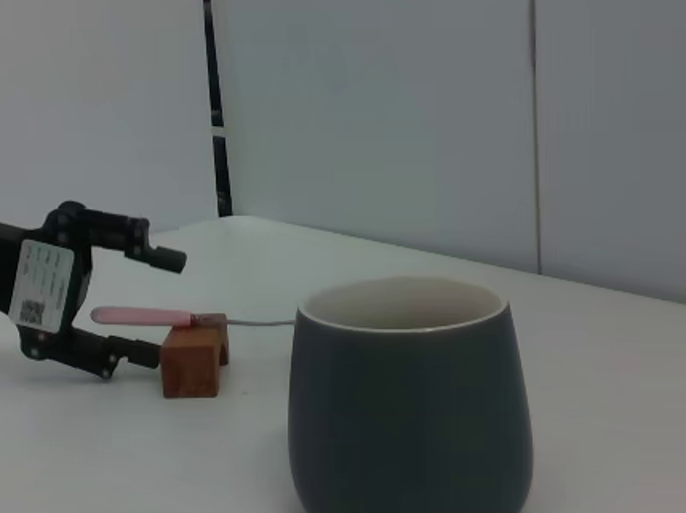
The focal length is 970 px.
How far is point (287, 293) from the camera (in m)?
0.765
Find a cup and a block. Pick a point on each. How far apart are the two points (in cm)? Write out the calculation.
Cup: at (410, 432), depth ~ 35.4 cm
Block: at (189, 355), depth ~ 55.3 cm
Difference in the image plane ~ 9.1 cm
Depth difference = 55.3 - 35.4 = 19.9 cm
Total distance = sqrt(difference in the image plane**2 + depth difference**2) = sqrt(9.1**2 + 19.9**2) = 21.9 cm
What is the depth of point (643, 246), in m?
0.664
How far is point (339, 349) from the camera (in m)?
0.358
